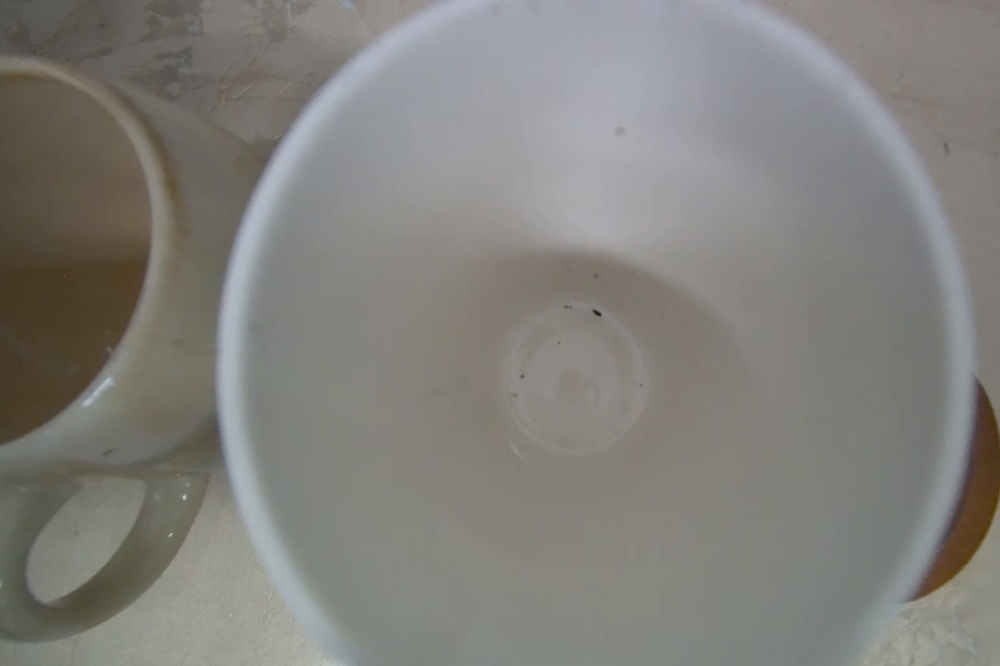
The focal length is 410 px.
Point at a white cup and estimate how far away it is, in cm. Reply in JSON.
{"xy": [155, 200], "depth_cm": 8.5}
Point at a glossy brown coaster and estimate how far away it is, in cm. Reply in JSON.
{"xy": [985, 469], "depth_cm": 15.4}
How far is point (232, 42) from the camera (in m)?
0.197
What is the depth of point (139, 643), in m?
0.171
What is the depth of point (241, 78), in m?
0.194
